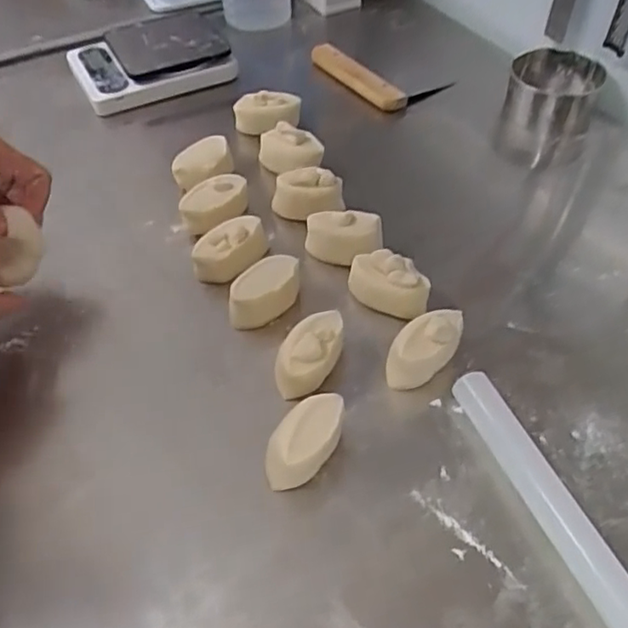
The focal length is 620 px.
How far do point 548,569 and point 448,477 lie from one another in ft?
0.26

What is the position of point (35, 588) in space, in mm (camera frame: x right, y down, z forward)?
(-163, 161, 364)

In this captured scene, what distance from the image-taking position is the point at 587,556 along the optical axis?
37.6cm

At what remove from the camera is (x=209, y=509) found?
40.0 cm

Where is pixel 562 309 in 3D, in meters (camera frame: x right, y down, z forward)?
(0.199, -0.004, 0.499)

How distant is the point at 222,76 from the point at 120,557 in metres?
0.55

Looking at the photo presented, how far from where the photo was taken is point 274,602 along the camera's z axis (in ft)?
1.20

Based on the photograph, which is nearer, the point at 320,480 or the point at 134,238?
the point at 320,480

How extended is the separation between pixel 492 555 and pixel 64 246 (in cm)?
44.2

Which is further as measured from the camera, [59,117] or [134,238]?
[59,117]

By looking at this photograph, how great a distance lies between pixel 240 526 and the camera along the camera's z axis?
0.39 meters

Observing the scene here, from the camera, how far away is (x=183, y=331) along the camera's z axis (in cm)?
51.0

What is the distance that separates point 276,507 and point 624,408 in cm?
25.4

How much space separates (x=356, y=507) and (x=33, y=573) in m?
0.20

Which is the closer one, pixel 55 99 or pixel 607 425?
pixel 607 425

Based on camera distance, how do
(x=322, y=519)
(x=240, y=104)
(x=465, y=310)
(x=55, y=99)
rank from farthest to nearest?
(x=55, y=99), (x=240, y=104), (x=465, y=310), (x=322, y=519)

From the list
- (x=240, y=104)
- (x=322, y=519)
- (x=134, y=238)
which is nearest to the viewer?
(x=322, y=519)

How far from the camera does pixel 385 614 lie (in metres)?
0.35

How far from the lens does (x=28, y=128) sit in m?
0.73

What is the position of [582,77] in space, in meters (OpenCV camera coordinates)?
(0.291, -0.256, 0.674)

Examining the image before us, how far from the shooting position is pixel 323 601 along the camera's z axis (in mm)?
362

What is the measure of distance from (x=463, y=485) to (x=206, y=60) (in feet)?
1.78

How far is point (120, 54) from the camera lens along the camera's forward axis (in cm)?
71.4
